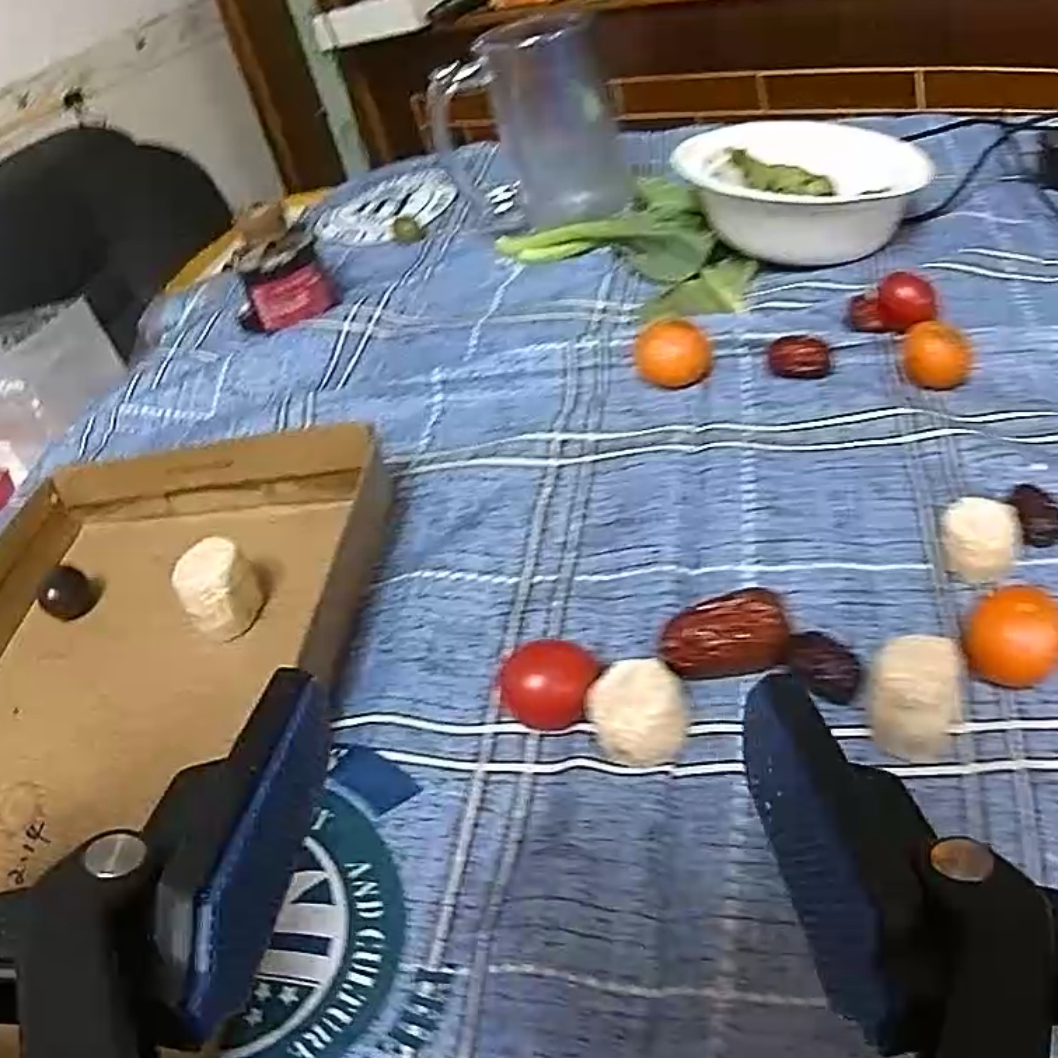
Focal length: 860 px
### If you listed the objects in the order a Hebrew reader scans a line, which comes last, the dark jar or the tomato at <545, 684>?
the dark jar

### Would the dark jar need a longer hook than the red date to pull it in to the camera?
yes

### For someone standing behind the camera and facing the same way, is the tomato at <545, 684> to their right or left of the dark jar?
right

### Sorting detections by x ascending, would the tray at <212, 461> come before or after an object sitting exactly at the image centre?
before

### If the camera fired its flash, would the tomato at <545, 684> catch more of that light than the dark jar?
yes

